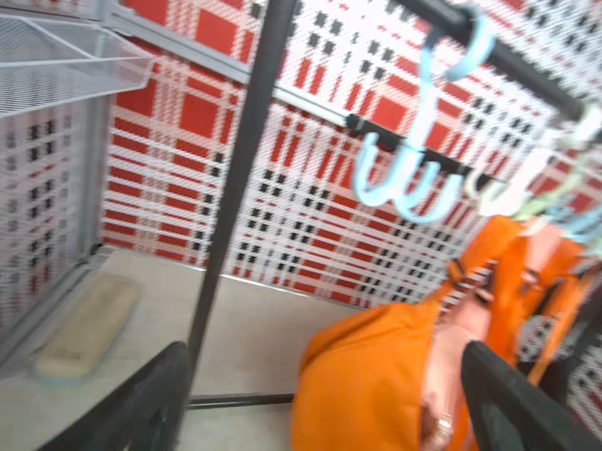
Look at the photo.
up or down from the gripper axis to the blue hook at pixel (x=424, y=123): up
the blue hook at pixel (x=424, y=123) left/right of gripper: right
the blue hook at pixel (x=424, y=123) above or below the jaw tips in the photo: above
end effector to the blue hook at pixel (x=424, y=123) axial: 12.2 centimeters
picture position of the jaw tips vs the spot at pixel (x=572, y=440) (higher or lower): higher
